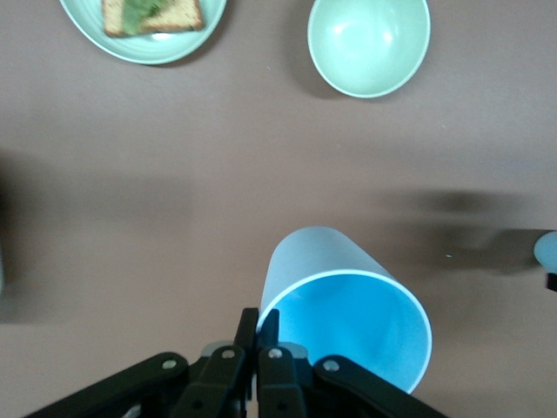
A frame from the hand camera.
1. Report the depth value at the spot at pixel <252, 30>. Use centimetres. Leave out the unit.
41.4
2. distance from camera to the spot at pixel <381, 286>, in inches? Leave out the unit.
7.2
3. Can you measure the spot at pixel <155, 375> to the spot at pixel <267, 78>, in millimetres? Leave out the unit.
397
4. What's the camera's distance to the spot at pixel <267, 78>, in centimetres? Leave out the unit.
43.2
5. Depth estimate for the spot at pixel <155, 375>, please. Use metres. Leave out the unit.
0.105
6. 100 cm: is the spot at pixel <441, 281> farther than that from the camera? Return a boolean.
False
